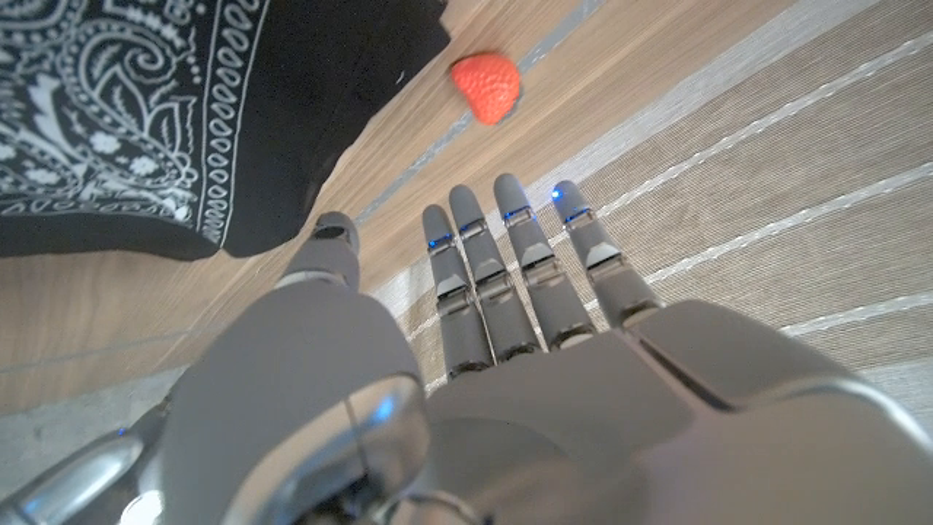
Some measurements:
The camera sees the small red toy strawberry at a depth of 0.23 m.
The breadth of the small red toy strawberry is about 0.04 m.
